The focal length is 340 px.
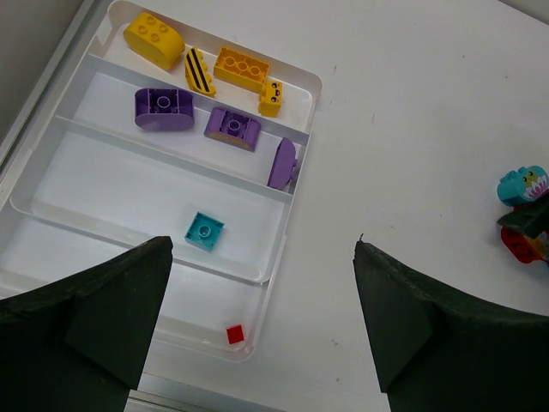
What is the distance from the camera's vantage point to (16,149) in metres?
0.375

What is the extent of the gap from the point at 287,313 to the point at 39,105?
0.378m

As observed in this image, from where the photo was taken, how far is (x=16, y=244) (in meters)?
0.335

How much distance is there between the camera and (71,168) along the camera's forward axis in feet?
1.183

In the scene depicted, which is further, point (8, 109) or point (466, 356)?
point (8, 109)

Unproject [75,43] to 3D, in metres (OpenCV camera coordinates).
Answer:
(-0.248, -0.207, 0.416)

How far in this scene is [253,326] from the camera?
0.365 meters

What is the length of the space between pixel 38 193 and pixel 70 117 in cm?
9.0

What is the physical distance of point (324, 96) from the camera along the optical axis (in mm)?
454

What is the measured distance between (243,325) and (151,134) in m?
0.240

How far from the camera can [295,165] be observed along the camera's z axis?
388mm

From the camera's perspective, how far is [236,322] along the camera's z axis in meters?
0.365

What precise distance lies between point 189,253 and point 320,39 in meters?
0.346

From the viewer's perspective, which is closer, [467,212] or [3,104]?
[3,104]

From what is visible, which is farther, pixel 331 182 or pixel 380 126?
pixel 380 126

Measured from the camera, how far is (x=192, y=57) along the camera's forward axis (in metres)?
0.387

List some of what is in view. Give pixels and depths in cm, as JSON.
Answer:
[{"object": "white tray", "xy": [103, 180], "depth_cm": 36.5}]

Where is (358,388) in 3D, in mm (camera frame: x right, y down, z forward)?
(95, 204, 381)
